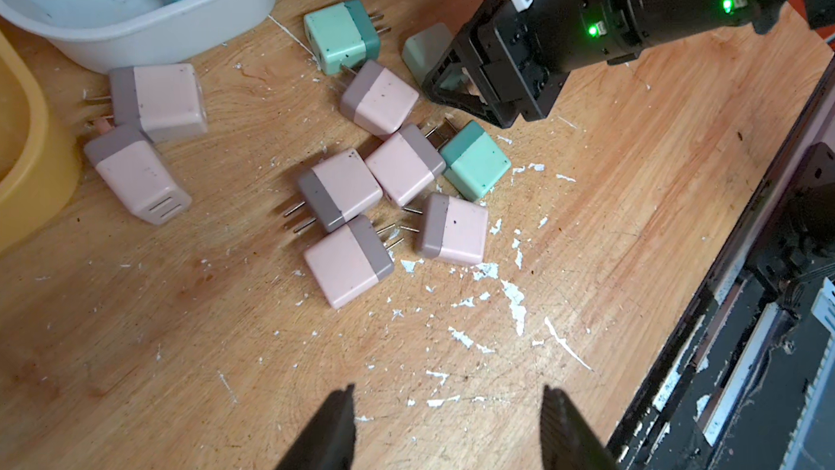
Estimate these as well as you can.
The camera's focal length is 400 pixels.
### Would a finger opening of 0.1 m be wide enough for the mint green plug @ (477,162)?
yes

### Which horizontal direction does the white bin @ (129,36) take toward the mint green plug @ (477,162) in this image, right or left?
right

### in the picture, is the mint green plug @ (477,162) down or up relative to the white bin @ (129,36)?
down

